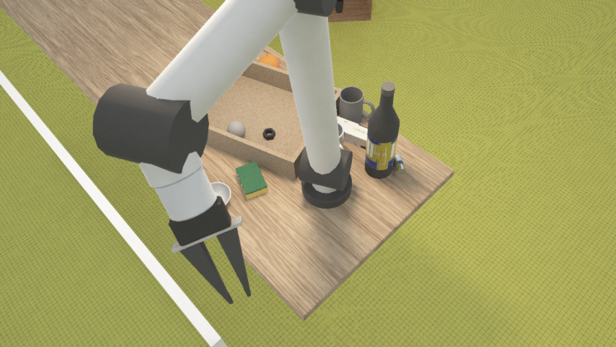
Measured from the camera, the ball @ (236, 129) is 4.2 feet away.
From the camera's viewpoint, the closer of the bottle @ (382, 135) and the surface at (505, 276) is the bottle @ (382, 135).
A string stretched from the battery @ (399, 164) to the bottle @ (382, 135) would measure 0.5 feet.
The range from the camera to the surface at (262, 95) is 4.7 feet.
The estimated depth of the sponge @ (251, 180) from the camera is 3.9 feet.
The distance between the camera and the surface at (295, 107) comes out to 4.5 feet.
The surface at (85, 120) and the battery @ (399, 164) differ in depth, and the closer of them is the battery @ (399, 164).
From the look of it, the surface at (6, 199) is 7.6 feet from the camera.
